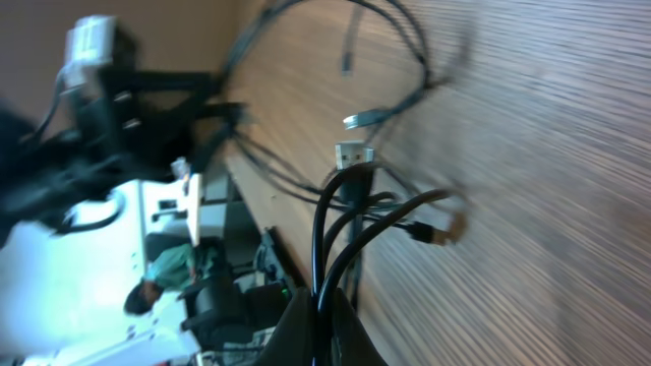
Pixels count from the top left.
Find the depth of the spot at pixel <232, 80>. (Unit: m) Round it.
0.80
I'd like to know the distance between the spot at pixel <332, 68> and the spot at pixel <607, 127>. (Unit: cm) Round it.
29
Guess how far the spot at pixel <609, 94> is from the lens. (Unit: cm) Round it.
17
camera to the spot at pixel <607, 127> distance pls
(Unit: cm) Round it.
17
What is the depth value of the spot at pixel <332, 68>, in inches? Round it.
16
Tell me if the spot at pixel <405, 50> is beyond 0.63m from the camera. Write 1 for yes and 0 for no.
0
